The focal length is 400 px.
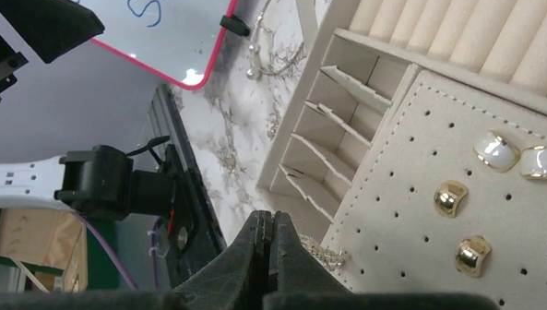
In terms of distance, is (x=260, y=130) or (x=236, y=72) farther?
(x=236, y=72)

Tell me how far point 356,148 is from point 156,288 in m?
0.49

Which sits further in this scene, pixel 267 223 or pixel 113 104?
pixel 113 104

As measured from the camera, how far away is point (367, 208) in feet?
0.55

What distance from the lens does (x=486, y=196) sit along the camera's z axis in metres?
0.13

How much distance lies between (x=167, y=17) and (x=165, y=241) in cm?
32.1

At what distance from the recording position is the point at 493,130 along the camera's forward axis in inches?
5.18

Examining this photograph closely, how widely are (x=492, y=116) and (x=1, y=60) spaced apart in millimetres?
302

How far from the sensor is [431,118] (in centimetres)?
15.3

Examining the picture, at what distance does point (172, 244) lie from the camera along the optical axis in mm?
571

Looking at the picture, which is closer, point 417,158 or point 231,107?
point 417,158

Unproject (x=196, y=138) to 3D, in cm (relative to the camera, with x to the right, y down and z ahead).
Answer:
(-10.9, -2.3, 58.1)

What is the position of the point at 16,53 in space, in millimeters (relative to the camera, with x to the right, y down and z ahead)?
(-178, -70, 283)

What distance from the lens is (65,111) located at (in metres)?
0.78

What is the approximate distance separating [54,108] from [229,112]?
1.462ft

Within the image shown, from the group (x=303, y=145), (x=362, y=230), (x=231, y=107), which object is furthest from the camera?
(x=231, y=107)

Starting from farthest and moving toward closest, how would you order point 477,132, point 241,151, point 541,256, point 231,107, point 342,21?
point 231,107 → point 241,151 → point 342,21 → point 477,132 → point 541,256

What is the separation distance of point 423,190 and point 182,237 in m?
0.44

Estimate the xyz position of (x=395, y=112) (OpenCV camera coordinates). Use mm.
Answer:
(52, -18, 168)

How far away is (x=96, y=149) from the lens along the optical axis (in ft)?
1.72

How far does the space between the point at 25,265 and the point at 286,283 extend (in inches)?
43.39

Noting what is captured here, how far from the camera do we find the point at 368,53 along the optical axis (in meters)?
0.22

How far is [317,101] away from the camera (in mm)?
225
